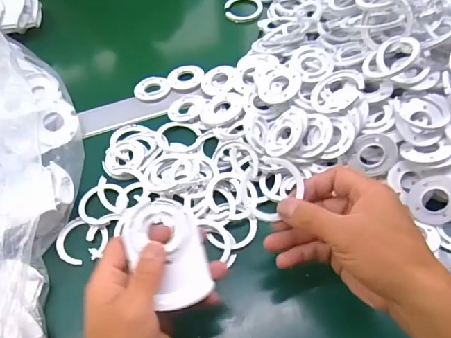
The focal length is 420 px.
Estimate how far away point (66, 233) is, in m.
0.417
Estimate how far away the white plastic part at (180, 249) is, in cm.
32.4
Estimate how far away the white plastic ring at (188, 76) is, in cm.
50.8
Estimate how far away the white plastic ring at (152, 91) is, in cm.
50.6
